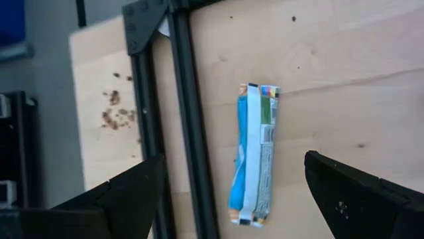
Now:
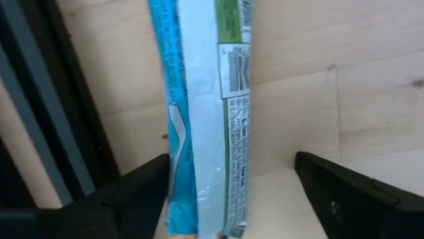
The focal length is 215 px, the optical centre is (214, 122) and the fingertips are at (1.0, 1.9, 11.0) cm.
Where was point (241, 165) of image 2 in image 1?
[267, 175]
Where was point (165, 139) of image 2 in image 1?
[234, 162]
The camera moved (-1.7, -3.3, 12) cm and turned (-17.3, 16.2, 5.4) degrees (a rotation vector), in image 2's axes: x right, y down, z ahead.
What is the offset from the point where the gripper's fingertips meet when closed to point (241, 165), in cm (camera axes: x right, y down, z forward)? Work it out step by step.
Match in image 1: (267, 175)
Lens distortion: small
Corrected for the turn = (267, 175) rotated by (17.3, -16.2, -5.4) degrees = (206, 106)
Disparity in y = 106 - 165 = -59 px
Pixels from centre = 106 - 122 = -16 px
Depth = (focal length × move down - pixels from centre × move ahead) / disparity = (215 × (-3.3) - (-16) × 12) / (-59) = (-709.5 - (-192)) / (-59) = -517.5 / (-59) = 8.8 cm
Right of the camera = (x - centre x) × depth / focal length = (241 - 214) × 8.8 / 215 = 1.1 cm
Down from the camera = (y - centre y) × depth / focal length = (165 - 122) × 8.8 / 215 = 1.8 cm
From the fingertips = (right, down, depth) - fingertips = (1.1, 1.8, 8.8) - (1.0, 1.9, 11.0) = (0.1, -0.1, -2.2) cm
Between the fingers? yes
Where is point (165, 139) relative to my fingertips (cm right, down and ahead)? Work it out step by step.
Match in image 1: (234, 162)
Lens distortion: small
Corrected for the turn = (234, 162) rotated by (17.3, -16.2, -5.4) degrees = (173, 97)
Disparity in y = 97 - 139 = -42 px
Pixels from centre = 97 - 122 = -25 px
Depth = (focal length × move down - pixels from centre × move ahead) / disparity = (215 × (-3.3) - (-25) × 12) / (-42) = (-709.5 - (-300)) / (-42) = -409.5 / (-42) = 9.8 cm
Right of the camera = (x - centre x) × depth / focal length = (165 - 214) × 9.8 / 215 = -2.2 cm
Down from the camera = (y - centre y) × depth / focal length = (139 - 122) × 9.8 / 215 = 0.8 cm
From the fingertips = (right, down, depth) - fingertips = (-2.2, 0.8, 9.8) - (1.0, 1.9, 11.0) = (-3.2, -1.1, -1.2) cm
Between the fingers? maybe
